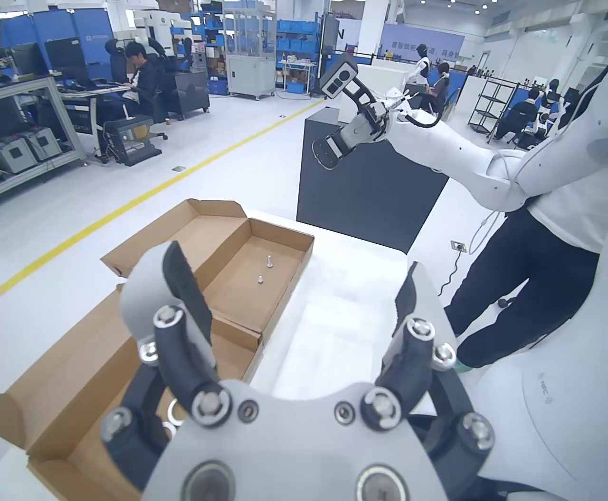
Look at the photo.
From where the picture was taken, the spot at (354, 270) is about 65.9 cm away.
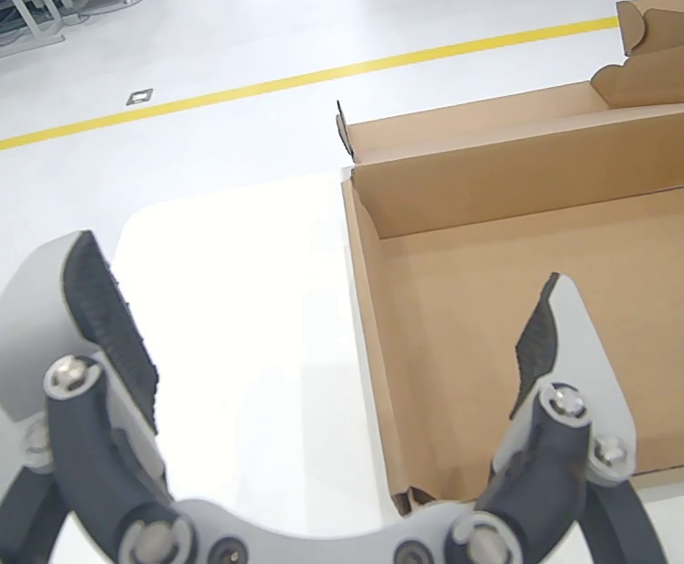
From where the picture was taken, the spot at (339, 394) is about 30.0 cm away.
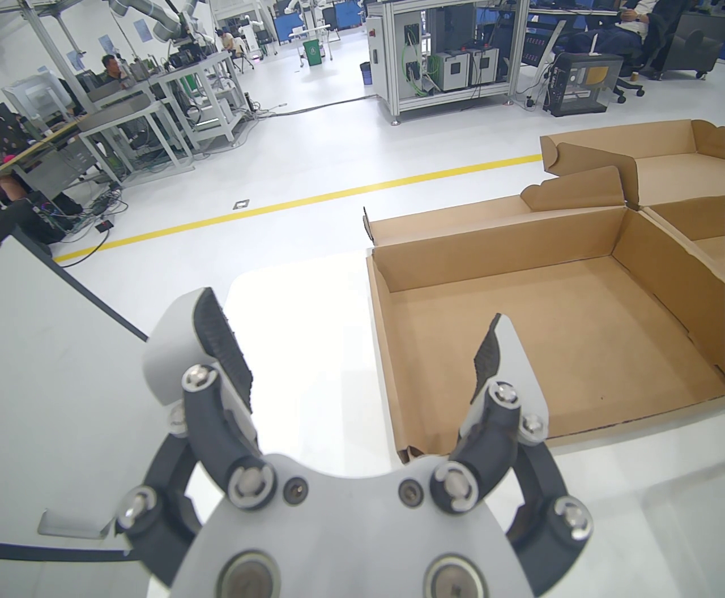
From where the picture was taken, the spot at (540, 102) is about 250.4 cm away.
